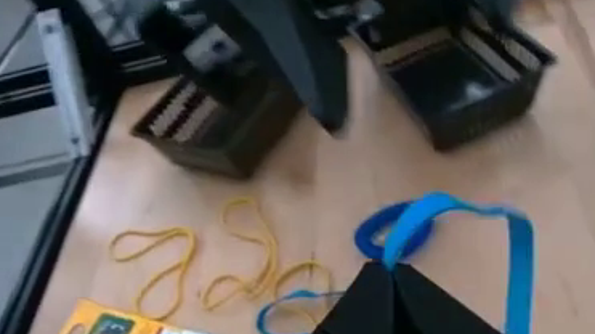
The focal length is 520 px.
the camera and the spot at pixel (485, 260) more than 20cm apart? (Y/N)

Y

From the camera, how far is the spot at pixel (71, 291)? Tell me briefly.

The estimated depth of the spot at pixel (71, 291) from the camera is 43.4cm.

What's the distance to the spot at pixel (555, 167) from the camera position? Tell me briefly.

Along the camera's viewing axis, the spot at pixel (555, 167) is 36.9cm out.

Is the spot at pixel (228, 134) out past 100cm from the camera? (Y/N)

N

At what distance from the camera does the spot at pixel (494, 84) appear? Tell me briefly.

The spot at pixel (494, 84) lies at roughly 44.2cm from the camera.

